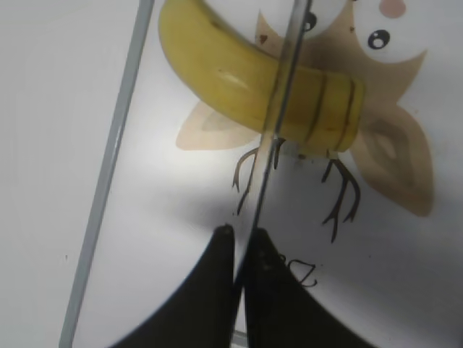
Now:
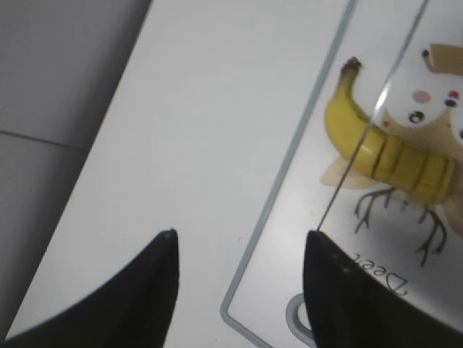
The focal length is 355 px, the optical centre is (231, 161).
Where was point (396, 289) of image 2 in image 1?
[302, 281]
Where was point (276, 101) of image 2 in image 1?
[80, 17]
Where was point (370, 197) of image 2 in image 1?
[252, 157]
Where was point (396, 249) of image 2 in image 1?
[296, 226]
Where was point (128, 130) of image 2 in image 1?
out of view
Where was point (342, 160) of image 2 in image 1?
[204, 106]
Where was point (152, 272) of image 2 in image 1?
on the gripper
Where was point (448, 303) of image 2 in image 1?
[371, 283]
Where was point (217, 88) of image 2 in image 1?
out of view
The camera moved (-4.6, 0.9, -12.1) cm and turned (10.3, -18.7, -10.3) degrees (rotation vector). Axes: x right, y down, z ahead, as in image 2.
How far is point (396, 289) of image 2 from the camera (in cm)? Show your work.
Same point in image 1: (302, 281)
Lens distortion: small
With the camera's turn undone = (302, 281) rotated by (-10.3, 18.7, 10.3) degrees = (413, 405)
Parallax in y = 405 - 289 = 116 px
Pixels from centre = 405 - 161 = 244 px
Depth = (focal length * move down - pixels from centre * move ahead) / parallax = (355 * 0.9 - 244 * (-12.1)) / 116 = (319.5 - (-2952.4)) / 116 = 3271.9 / 116 = 28.2 cm
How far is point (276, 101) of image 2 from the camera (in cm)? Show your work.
Same point in image 1: (80, 17)
Lens distortion: small
With the camera's turn undone = (80, 17) rotated by (-10.3, 18.7, 10.3) degrees = (227, 82)
Parallax in x = 227 - 276 = -49 px
Pixels from centre = 227 - 231 = -4 px
Depth = (focal length * move right - pixels from centre * move ahead) / parallax = (355 * (-4.6) - (-4) * (-12.1)) / (-49) = (-1633 - 48.4) / (-49) = -1681.4 / (-49) = 34.3 cm
